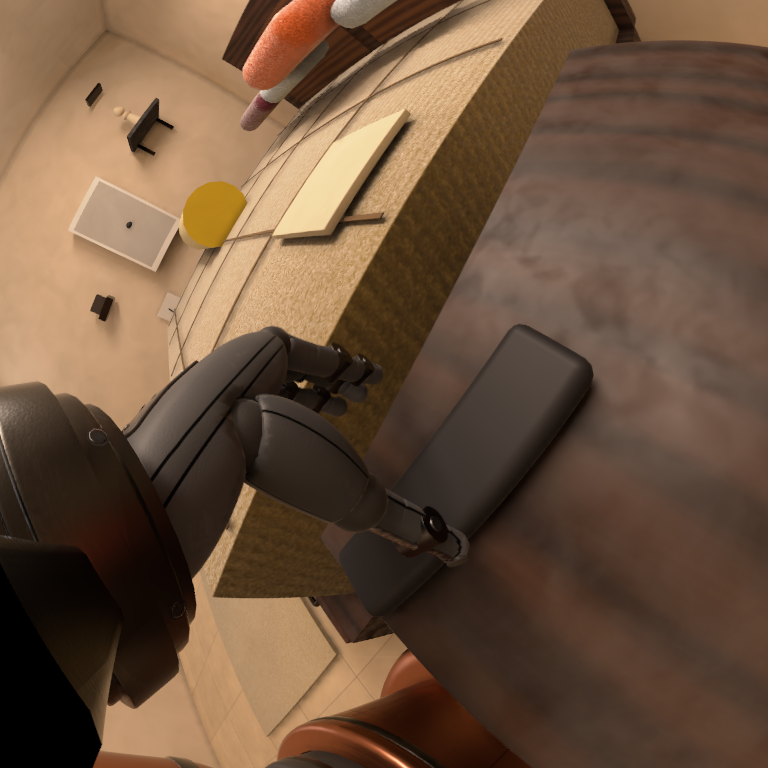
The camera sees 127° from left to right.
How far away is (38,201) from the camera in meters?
1.54

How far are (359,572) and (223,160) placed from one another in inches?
132.79

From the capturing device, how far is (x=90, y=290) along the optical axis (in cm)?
213.5

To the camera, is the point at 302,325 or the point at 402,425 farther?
the point at 302,325

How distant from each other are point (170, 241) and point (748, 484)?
314.3 cm

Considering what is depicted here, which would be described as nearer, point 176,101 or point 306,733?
point 306,733

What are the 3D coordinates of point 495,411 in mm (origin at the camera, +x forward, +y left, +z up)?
(149, -50, -12)

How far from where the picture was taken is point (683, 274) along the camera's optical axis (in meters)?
0.11

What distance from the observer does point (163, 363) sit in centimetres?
275.8

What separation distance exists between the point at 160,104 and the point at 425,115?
314.2 cm

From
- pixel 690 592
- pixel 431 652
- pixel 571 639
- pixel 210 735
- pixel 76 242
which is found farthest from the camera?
pixel 76 242

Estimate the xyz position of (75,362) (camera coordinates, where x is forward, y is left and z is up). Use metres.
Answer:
(2.223, 2.746, 0.191)

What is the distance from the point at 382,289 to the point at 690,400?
1.135 feet

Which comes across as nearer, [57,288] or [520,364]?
[520,364]

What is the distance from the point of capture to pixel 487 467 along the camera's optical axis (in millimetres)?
142

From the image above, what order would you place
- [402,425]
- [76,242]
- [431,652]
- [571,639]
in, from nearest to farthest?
[571,639] < [431,652] < [402,425] < [76,242]

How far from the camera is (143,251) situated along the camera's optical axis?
7.170 feet

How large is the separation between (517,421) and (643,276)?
97 mm

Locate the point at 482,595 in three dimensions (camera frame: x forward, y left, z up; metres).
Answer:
(0.137, -0.046, -0.099)

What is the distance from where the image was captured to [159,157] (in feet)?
6.79

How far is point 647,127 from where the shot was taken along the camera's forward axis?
0.446 feet

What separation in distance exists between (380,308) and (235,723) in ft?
7.09

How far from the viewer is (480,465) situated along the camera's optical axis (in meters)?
0.14
